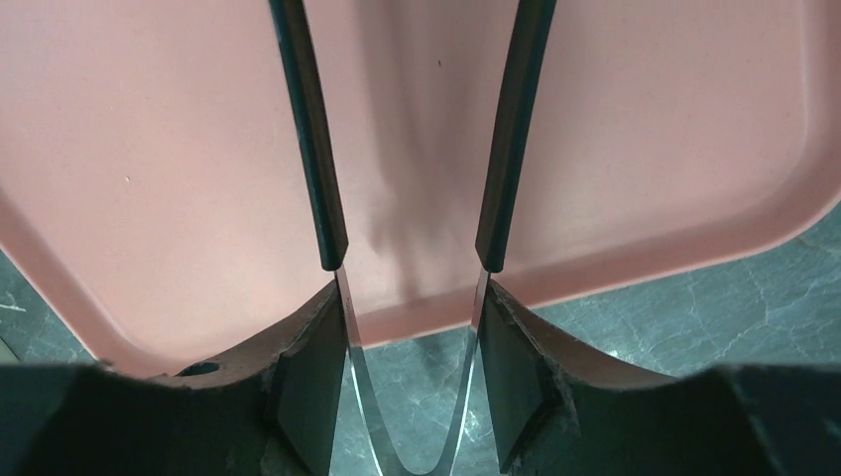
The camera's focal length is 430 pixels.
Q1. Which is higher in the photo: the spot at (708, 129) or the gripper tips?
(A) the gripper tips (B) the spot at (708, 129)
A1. (B)

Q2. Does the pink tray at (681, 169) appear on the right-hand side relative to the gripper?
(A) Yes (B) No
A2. (A)

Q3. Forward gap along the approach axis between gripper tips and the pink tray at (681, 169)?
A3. 2.4 centimeters.

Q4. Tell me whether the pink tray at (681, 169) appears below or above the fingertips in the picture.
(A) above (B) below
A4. (A)

